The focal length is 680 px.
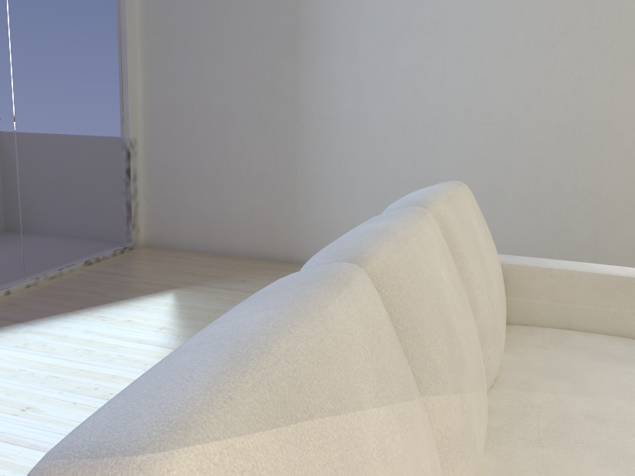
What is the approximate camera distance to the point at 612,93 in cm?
368

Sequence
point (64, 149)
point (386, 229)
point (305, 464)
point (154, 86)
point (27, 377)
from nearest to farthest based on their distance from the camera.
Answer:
1. point (305, 464)
2. point (386, 229)
3. point (27, 377)
4. point (64, 149)
5. point (154, 86)

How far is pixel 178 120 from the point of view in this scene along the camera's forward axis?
4556 mm

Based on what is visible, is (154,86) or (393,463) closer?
(393,463)

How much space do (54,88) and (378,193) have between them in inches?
79.1

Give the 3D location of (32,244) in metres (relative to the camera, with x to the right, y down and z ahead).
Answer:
(-1.62, 0.04, 3.82)

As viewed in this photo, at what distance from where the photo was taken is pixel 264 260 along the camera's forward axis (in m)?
4.53

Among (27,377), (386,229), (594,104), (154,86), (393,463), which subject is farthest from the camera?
(154,86)

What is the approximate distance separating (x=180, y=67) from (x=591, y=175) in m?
2.64

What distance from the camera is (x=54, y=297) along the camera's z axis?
361 centimetres

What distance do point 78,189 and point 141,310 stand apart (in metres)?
1.13

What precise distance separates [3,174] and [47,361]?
50.5 inches

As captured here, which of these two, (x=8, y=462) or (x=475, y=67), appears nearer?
(x=8, y=462)

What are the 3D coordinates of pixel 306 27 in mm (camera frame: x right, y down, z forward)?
(-69, -1290, 4152)

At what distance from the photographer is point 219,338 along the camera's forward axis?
2.43 feet

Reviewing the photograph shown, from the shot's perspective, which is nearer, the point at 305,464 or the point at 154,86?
the point at 305,464

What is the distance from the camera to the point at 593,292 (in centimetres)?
217

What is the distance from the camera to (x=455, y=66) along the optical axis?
3.91 m

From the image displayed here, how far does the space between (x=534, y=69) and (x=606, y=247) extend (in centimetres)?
107

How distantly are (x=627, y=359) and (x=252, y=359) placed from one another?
5.23 feet

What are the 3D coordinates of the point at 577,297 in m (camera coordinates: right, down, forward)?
(0.82, 0.19, 2.19)

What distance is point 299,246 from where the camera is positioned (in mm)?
4447

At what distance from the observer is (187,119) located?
4.53m
